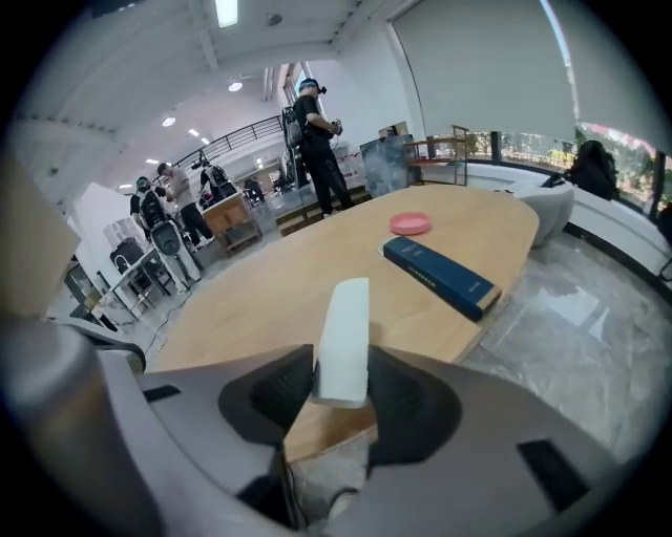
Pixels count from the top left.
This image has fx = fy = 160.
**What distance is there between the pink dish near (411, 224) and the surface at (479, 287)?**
approximately 8.0 in

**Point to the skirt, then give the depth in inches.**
I don't see the skirt anywhere in the frame.

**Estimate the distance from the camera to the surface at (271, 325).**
approximately 8.0 in

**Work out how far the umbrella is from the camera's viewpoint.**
I don't see any umbrella in this image.

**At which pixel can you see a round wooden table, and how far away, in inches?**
(274, 282), 11.4 in

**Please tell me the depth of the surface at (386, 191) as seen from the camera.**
approximately 73.3 in

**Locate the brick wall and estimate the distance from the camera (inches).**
The camera can't see the brick wall from here.

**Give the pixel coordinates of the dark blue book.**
(442, 276)

